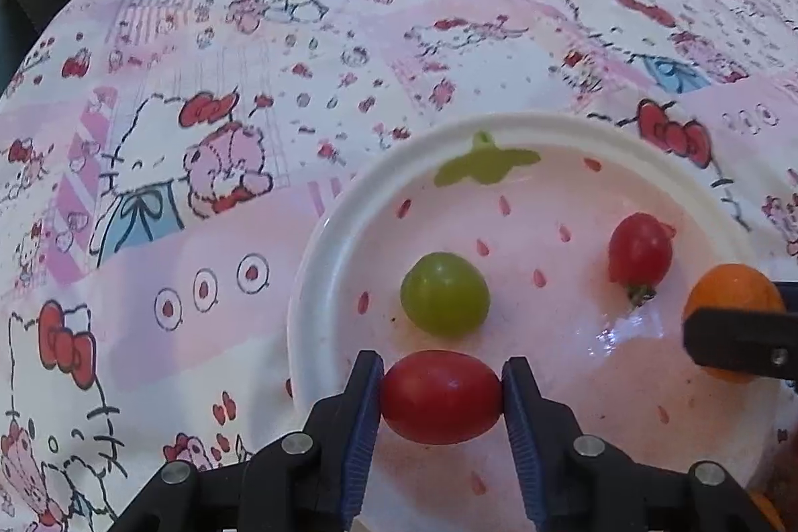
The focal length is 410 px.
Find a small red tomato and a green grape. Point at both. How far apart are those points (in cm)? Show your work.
Small red tomato: pixel (639, 249), depth: about 15.5 cm
Green grape: pixel (443, 293), depth: about 14.5 cm
Gap in the image plane: about 8.2 cm
Depth gap = 15.5 - 14.5 = 1.0 cm
Straight-line distance = sqrt(gap in the image plane^2 + depth gap^2) = sqrt(8.2^2 + 1.0^2) = 8.3 cm
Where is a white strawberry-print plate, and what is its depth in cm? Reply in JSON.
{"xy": [561, 313], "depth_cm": 16.7}
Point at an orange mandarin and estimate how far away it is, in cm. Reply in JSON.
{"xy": [732, 287], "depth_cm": 11.1}
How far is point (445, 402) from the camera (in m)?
0.104
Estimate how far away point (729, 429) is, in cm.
12.4
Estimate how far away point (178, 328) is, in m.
0.147
